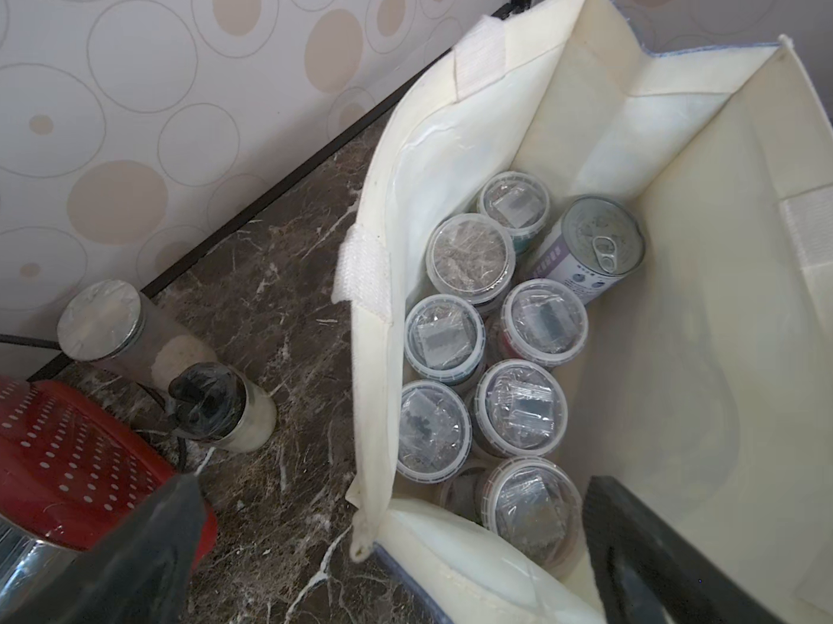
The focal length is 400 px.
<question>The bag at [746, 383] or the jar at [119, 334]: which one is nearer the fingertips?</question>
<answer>The bag</answer>
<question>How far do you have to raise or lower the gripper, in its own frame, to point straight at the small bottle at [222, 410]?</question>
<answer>Down: 0.163 m</answer>
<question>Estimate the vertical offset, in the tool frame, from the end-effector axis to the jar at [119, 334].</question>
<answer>Down: 0.104 m</answer>
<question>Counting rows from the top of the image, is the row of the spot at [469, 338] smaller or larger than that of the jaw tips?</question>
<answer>Smaller</answer>
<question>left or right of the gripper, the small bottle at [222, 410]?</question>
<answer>Left</answer>
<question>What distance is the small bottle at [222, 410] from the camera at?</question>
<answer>0.337 m</answer>
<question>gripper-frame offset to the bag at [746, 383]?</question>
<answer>Right: 0.218 m, down: 0.081 m, forward: 0.126 m</answer>
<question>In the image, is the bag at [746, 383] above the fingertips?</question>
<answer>Yes</answer>
